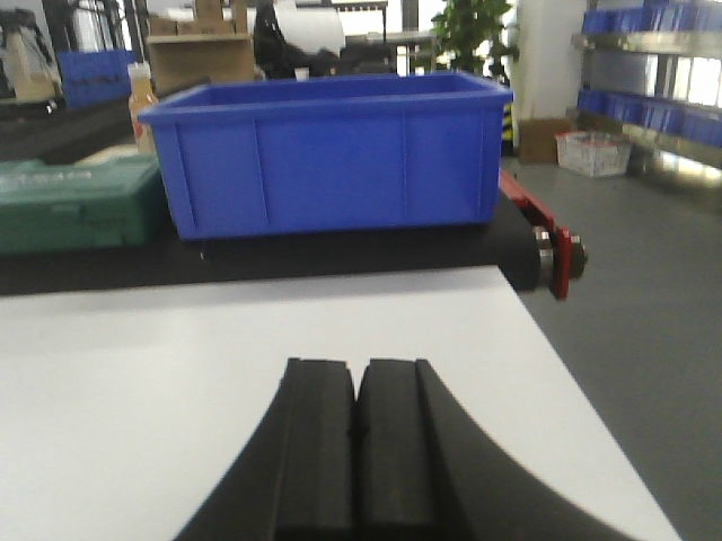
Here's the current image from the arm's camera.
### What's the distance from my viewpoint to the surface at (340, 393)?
10.3 cm.

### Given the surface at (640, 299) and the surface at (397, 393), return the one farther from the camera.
The surface at (640, 299).

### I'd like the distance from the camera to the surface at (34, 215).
Its depth is about 74.7 cm.

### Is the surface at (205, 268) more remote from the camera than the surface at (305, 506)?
Yes.

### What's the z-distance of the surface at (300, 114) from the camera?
That's 70.5 cm.

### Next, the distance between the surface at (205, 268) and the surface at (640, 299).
Around 199.2 cm.

